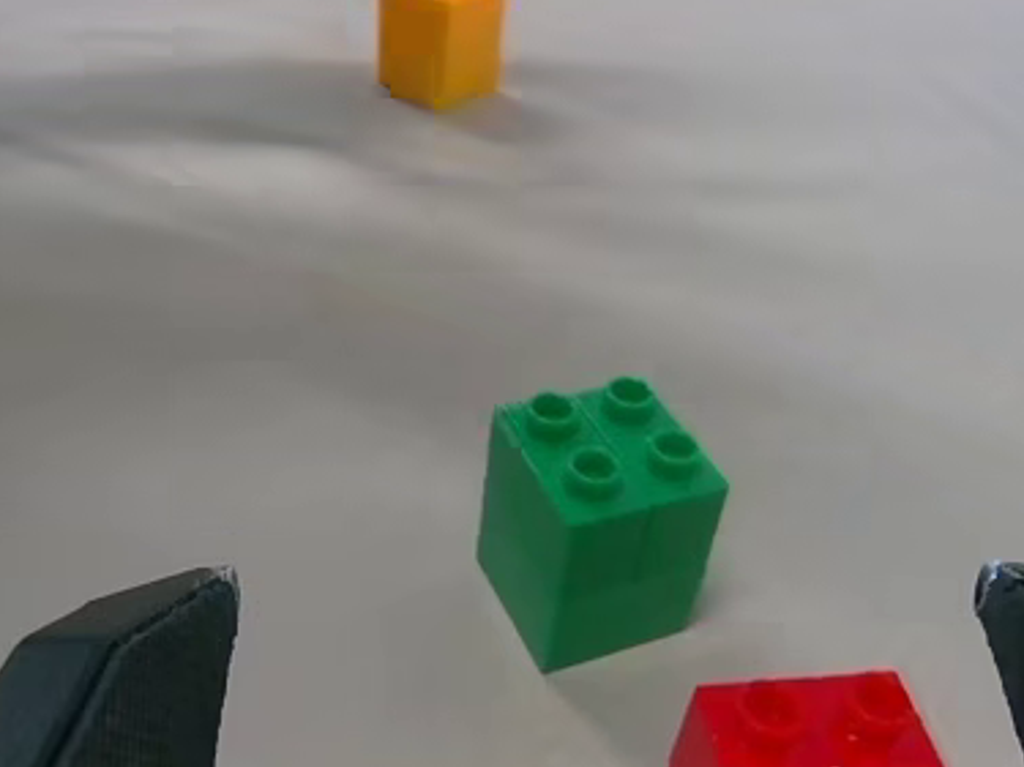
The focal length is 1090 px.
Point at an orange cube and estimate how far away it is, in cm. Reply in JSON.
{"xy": [441, 28], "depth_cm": 32.8}
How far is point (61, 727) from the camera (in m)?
0.067
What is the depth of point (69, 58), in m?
0.353
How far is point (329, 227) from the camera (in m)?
0.292
